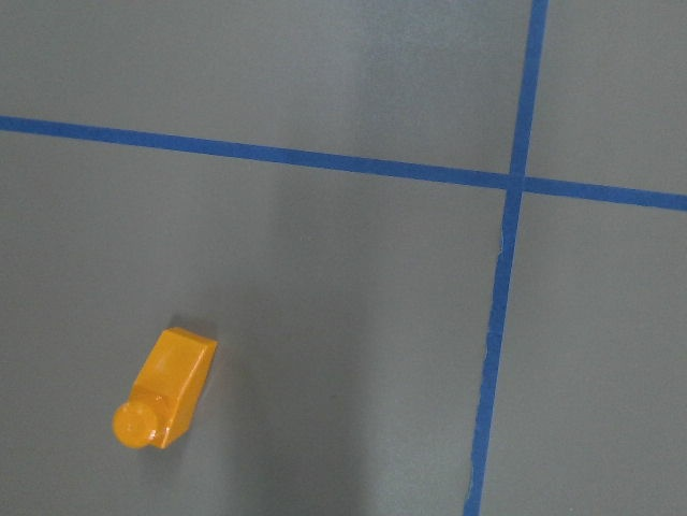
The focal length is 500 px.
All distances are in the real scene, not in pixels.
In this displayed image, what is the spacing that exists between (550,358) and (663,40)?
0.705ft

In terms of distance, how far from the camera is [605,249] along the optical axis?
314 mm

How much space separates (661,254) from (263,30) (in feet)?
0.972

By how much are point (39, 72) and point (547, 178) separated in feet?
1.160

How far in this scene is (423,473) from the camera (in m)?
0.320

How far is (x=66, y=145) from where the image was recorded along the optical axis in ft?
1.126

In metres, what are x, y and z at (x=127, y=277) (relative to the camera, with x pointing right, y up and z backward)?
(-0.148, -0.015, -0.338)

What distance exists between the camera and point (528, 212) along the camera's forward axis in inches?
12.54

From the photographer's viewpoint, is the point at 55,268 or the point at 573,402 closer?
the point at 573,402

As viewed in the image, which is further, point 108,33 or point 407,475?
point 108,33

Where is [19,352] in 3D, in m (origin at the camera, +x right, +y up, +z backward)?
(-0.225, -0.066, -0.342)

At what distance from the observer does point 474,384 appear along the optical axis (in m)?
0.319

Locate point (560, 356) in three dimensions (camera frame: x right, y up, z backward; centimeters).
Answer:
(13.7, -6.3, -31.5)

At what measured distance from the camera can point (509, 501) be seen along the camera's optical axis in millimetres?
316

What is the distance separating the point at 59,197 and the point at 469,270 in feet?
0.928

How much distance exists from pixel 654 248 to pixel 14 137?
0.435 metres

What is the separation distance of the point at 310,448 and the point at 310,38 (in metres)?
0.272

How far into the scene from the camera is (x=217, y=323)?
0.332 m

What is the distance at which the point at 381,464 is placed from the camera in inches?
12.69

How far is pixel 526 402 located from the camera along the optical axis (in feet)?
1.037
